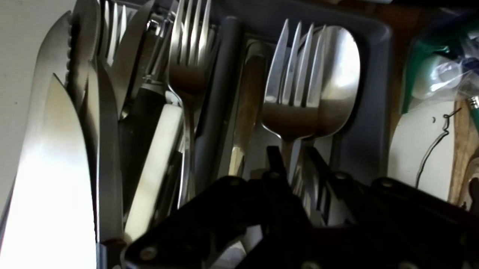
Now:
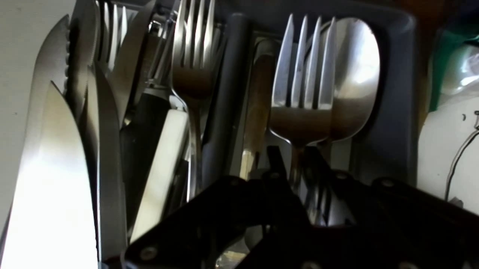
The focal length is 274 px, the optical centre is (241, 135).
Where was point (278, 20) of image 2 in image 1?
[269, 24]
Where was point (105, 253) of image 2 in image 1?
[103, 235]
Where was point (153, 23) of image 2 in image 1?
[151, 22]
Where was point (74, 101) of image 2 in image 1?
[75, 93]
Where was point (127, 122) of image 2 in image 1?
[124, 115]
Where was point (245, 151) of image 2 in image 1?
[235, 145]
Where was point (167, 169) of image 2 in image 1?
[161, 160]
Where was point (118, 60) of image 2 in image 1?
[117, 56]
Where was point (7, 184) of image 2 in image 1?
[6, 171]
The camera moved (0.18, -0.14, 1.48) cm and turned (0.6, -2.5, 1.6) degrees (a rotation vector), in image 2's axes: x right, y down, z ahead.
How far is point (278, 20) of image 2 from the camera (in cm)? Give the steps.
In image 1: (269, 24)
Lens distortion: small
With the camera's turn undone = (269, 24) rotated by (-0.6, 2.5, -1.6) degrees = (278, 26)
Disparity in y = 26 - 20 = 6 px, too small to triangulate
Estimated depth ~ 19.2 cm
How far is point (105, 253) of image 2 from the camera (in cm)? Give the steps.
In image 1: (103, 235)
Lens distortion: small
With the camera's turn undone = (103, 235) rotated by (-0.6, 2.5, -1.6) degrees = (120, 240)
Disparity in x = 120 - 105 = 15 px
Pixels from centre = 120 - 241 = -121 px
Depth = (focal length * move right - pixels from centre * move ahead) / disparity = (274 * 0.18 - (-121) * 1.48) / 15 = (49.32 - (-179.08)) / 15 = 228.4 / 15 = 15.2 cm
